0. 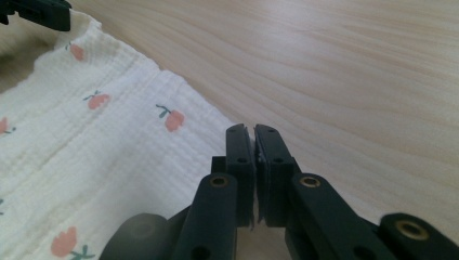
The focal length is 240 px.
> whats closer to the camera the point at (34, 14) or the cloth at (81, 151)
the cloth at (81, 151)
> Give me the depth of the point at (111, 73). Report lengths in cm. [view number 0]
about 20.0 centimetres
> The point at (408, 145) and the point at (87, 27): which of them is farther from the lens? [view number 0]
the point at (87, 27)
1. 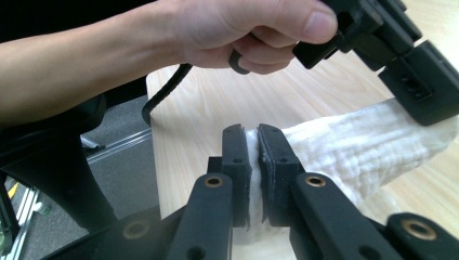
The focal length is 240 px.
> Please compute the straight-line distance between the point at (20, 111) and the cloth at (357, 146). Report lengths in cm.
about 30.9 centimetres
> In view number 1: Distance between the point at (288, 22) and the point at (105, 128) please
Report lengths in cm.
about 157.7 centimetres
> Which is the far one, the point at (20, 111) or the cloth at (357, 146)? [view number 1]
the point at (20, 111)
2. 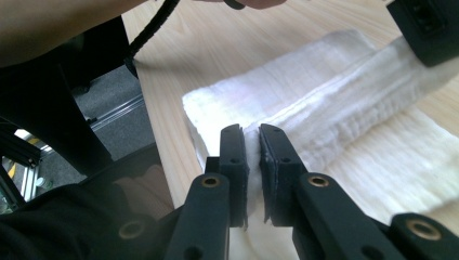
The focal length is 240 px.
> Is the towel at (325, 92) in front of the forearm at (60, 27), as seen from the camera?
yes
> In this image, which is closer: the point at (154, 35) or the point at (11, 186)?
the point at (154, 35)
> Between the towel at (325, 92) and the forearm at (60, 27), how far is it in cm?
about 24.0 centimetres
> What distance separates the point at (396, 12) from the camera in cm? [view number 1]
about 12.9 centimetres
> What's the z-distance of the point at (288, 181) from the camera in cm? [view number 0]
about 7.3 centimetres
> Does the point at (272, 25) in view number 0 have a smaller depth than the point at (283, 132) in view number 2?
no
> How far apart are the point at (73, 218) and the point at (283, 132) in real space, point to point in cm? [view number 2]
about 25.2 centimetres
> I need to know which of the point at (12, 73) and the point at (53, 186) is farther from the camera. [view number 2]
the point at (53, 186)
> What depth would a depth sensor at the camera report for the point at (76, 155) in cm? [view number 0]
about 16.0 centimetres
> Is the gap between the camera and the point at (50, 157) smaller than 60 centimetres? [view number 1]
yes
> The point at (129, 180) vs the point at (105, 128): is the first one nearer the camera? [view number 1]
yes
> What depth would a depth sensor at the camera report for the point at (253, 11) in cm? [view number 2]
about 28.6 centimetres
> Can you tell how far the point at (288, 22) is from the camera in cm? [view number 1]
about 12.3 centimetres
